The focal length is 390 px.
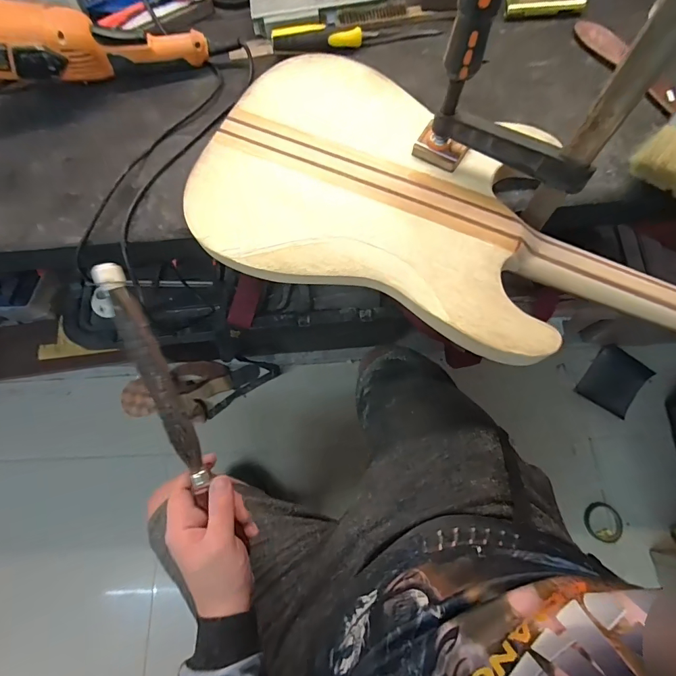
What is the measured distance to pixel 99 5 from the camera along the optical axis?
0.623 meters

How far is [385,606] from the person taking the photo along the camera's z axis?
34.9cm

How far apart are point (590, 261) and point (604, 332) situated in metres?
0.871

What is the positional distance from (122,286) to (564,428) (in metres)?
1.162

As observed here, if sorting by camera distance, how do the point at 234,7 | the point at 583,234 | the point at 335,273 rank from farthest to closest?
the point at 583,234
the point at 234,7
the point at 335,273

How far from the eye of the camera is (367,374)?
0.696 metres

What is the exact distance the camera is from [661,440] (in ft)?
3.532

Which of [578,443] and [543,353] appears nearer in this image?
[543,353]

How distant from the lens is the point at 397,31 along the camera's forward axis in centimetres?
57.1

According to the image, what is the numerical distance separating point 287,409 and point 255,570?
0.684m

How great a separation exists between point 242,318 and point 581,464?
0.987m

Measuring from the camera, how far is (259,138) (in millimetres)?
476

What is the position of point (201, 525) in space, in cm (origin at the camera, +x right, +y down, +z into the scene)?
(-14.3, 19.8, 41.0)

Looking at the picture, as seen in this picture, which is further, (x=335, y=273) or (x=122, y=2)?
(x=122, y=2)

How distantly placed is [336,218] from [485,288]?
0.179 meters

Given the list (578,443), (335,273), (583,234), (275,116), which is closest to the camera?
(335,273)

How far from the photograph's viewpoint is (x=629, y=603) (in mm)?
229

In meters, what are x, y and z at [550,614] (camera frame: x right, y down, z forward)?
(0.137, 0.178, 0.251)

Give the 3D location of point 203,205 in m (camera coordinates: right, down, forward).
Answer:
(-0.157, -0.154, 0.454)

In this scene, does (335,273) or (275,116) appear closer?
(335,273)

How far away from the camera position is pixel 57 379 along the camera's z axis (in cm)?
121.8

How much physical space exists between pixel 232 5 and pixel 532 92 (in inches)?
19.08

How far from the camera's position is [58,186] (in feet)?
1.704
